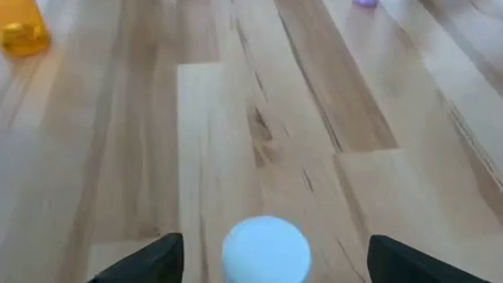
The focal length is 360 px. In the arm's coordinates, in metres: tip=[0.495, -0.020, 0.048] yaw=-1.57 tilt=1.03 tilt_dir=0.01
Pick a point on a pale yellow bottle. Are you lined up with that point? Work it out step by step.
Pale yellow bottle: at (265, 278)
Spot straight below the gripper: (284, 252)
Gap right in the picture ≈ -0.006 m
Gap up in the picture ≈ -0.009 m
Picture right, in the arm's axes = (cos(yaw), sin(yaw)) = (cos(-1.57), sin(-1.57)) = (0.001, -1.000)
Picture up, in the arm's axes = (-sin(yaw), cos(yaw)) = (1.000, 0.001)
Move = gap right · picture right + gap up · picture up = -0.006 · (0.001, -1.000) + (-0.009) · (1.000, 0.001) = (-0.009, 0.006) m
Target = tip + move = (0.495, -0.020) + (-0.009, 0.006) = (0.486, -0.014) m
Length of the move = √((-0.009)² + 0.006²) = 0.011 m
Lined up (within 0.02 m)? 0.011 < 0.02, so yes
